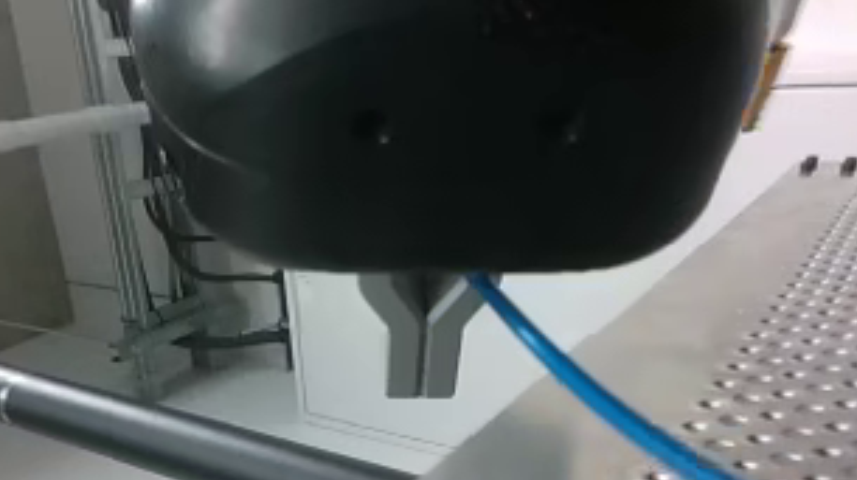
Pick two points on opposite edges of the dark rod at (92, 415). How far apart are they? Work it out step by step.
Physical size ≈ 2.6 cm
Endpoints: (84, 448), (99, 394)
Size in the image = √((99 - 84)² + (448 - 394)²) = 56 px
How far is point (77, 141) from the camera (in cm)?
236.8
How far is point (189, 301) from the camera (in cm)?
210.0
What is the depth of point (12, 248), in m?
2.46
